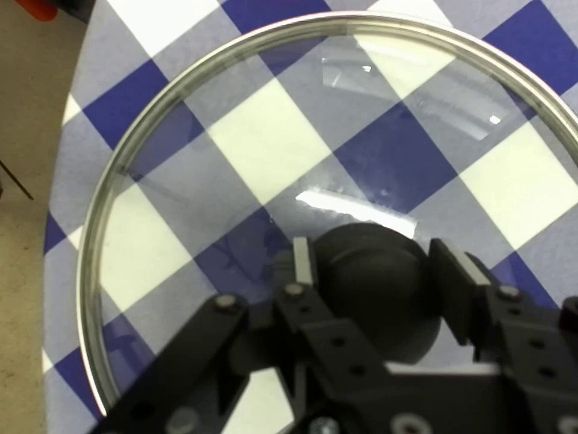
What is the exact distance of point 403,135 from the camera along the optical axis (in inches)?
8.16

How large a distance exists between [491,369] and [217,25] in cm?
18.3

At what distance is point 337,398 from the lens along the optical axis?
0.272ft

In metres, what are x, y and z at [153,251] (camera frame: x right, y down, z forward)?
(-0.064, 0.016, 0.208)

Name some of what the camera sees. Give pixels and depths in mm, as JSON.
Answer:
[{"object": "round black knob", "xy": [376, 289], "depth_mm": 150}, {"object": "lid", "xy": [276, 138], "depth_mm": 207}]

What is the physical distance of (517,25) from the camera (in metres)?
0.208

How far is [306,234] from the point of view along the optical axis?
8.19 inches

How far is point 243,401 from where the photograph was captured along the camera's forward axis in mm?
212

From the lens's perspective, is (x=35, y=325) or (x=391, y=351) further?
(x=35, y=325)

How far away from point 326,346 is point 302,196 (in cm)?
11.9

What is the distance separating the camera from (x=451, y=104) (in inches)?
8.17

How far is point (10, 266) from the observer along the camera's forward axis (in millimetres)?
948

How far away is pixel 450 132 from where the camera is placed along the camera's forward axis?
0.681 ft

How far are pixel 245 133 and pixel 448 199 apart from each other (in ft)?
0.329

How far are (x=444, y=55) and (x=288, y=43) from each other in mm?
74

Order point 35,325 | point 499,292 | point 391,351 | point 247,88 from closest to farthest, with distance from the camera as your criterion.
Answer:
point 499,292 < point 391,351 < point 247,88 < point 35,325

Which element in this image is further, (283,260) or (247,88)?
(247,88)

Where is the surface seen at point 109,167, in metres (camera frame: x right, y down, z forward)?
(-0.081, -0.022, 0.200)
